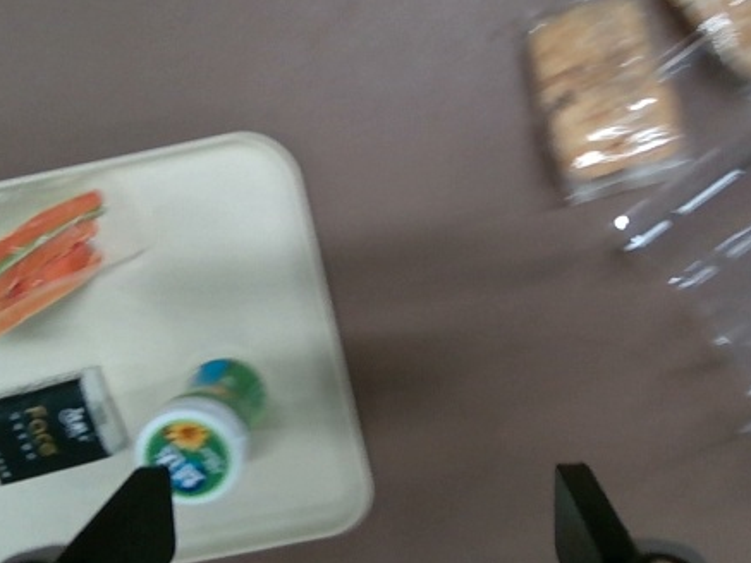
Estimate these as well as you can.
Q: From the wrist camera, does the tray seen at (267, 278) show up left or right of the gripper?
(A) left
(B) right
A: A
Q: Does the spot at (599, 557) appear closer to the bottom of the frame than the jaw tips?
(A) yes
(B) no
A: A
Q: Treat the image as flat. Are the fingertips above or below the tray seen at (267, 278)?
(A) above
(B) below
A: B
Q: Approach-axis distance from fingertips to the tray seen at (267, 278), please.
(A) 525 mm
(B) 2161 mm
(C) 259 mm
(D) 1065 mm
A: C
